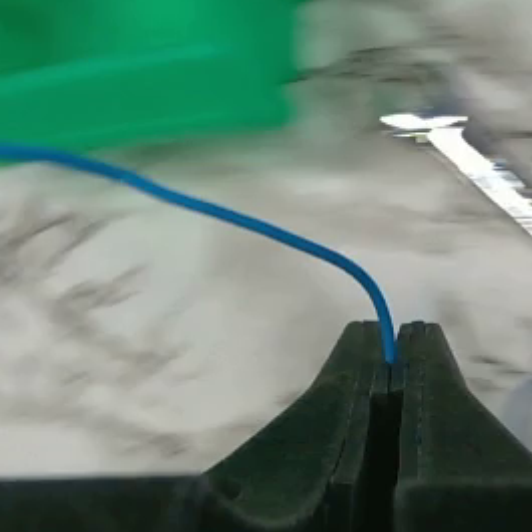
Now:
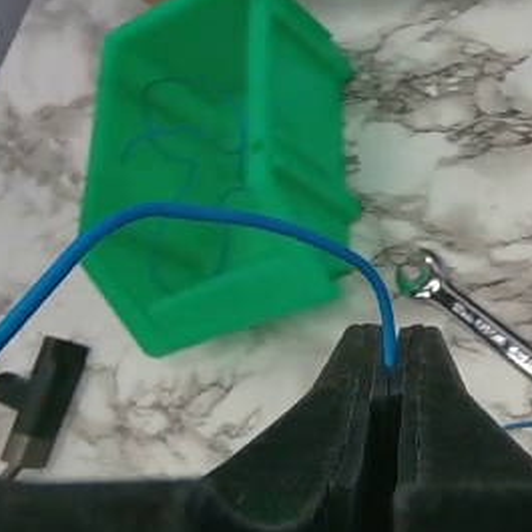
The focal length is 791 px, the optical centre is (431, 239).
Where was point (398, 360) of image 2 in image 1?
on the gripper
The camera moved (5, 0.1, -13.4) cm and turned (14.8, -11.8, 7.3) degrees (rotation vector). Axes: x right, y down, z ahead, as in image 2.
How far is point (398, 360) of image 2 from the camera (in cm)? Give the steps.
In image 1: it moves with the camera, so can't triangulate
Depth by eye ≈ 12.1 cm
